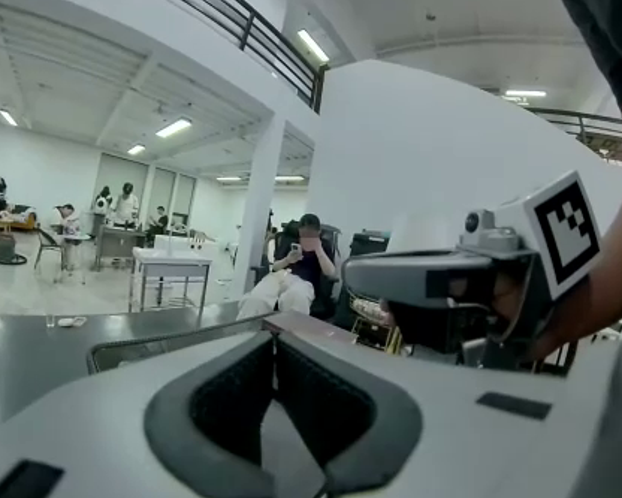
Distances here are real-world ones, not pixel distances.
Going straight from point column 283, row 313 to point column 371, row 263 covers 61 cm.
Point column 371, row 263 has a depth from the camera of 16 cm.
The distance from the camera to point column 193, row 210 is 500 cm.
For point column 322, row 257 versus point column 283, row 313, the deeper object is point column 322, row 257.
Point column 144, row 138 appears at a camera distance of 381 cm.
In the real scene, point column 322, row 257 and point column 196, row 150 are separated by 440 cm, point to point.
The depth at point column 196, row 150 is 439 cm.
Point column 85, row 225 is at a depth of 412 cm.
